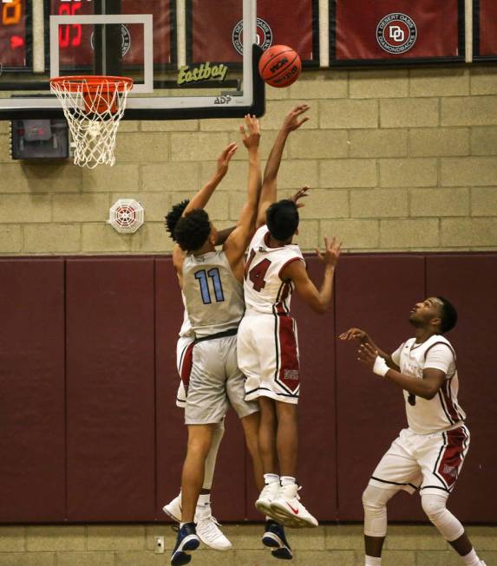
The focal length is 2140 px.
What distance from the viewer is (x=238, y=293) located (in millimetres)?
14164

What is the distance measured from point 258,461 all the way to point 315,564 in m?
4.55

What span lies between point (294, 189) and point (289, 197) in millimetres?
95

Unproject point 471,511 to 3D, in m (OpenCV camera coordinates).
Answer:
(1.88, 1.93, 18.09)

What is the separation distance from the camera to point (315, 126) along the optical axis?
18375 millimetres

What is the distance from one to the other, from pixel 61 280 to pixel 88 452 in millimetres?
1488

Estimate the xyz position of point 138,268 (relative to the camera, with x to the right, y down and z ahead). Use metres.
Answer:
(-0.93, -0.13, 18.19)

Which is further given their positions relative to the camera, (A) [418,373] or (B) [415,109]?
(B) [415,109]

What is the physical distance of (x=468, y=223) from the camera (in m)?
18.3

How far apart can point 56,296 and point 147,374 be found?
1.02 m

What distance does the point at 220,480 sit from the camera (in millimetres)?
18172

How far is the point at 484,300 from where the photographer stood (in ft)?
59.3

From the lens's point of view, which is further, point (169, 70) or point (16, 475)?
point (16, 475)

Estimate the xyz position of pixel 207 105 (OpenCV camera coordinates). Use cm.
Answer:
(-29, -125, 1506)

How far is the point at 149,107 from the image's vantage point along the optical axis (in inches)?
595

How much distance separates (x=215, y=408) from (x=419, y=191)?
4904 millimetres

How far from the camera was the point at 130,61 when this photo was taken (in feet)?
49.9

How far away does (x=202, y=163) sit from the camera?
18.4 metres

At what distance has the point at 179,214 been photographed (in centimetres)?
1465

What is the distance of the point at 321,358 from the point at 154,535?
2.10 m
